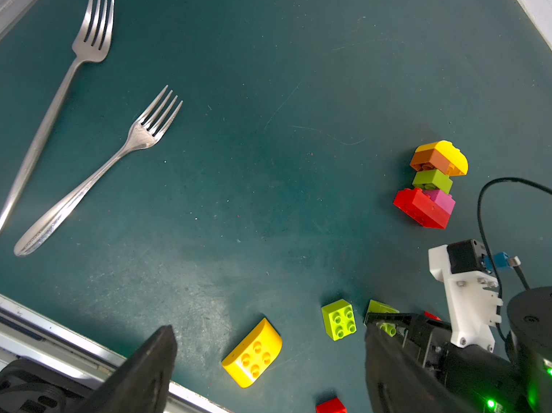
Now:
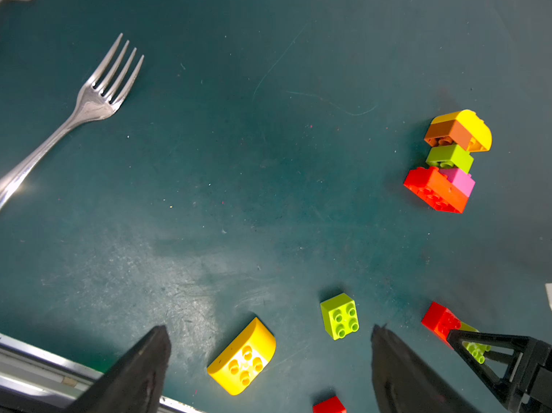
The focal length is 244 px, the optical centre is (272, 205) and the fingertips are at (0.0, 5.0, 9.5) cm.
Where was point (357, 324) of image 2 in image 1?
[354, 326]
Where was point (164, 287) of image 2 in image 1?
[188, 287]
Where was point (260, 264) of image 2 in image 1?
[268, 270]
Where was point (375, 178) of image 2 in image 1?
[368, 197]
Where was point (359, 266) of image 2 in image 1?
[356, 275]
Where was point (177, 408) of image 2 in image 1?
[192, 401]
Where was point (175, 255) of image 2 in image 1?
[198, 259]
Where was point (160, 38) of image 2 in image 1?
[194, 87]
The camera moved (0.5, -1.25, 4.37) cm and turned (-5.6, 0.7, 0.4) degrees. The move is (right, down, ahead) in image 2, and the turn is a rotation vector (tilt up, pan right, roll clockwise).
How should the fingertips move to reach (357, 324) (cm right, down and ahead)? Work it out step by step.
In image 1: (354, 326)
Lens distortion: small
With the camera's turn undone = (354, 326) rotated by (5.6, -0.7, -0.4) degrees = (348, 297)
Disparity in y = 297 - 324 = -27 px
Pixels from centre = 297 - 205 = 92 px
Depth = (focal length * move down - pixels from centre * move ahead) / disparity = (244 * (-1.25) - 92 * 4.37) / (-27) = (-305 - 402.04) / (-27) = -707.04 / (-27) = 26.2 cm
Right of the camera: about 9.1 cm
Down from the camera: about 12.0 cm
Offset = (right, down, depth) - fingertips = (9.1, 12.0, 26.2) - (0.0, 5.0, 9.5) = (9.1, 7.0, 16.7) cm
Between the fingers? no
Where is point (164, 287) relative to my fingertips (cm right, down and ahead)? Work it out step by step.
In image 1: (188, 287)
Lens distortion: small
With the camera's turn undone = (188, 287) rotated by (5.6, -0.7, -0.4) degrees = (187, 262)
Disparity in y = 262 - 287 = -25 px
Pixels from centre = 262 - 205 = 57 px
Depth = (focal length * move down - pixels from centre * move ahead) / disparity = (244 * (-1.25) - 57 * 4.37) / (-25) = (-305 - 249.09) / (-25) = -554.09 / (-25) = 22.2 cm
Right of the camera: about -9.8 cm
Down from the camera: about 7.0 cm
Offset = (right, down, depth) - fingertips = (-9.8, 7.0, 22.2) - (0.0, 5.0, 9.5) = (-9.8, 2.0, 12.7) cm
Between the fingers? no
